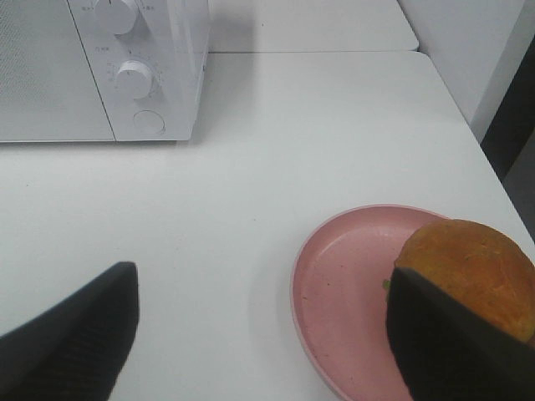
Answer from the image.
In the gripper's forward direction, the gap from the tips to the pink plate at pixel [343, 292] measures 22.4 cm.
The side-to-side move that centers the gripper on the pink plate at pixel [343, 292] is 7.4 cm right.
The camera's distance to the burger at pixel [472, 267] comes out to 28.3 cm.
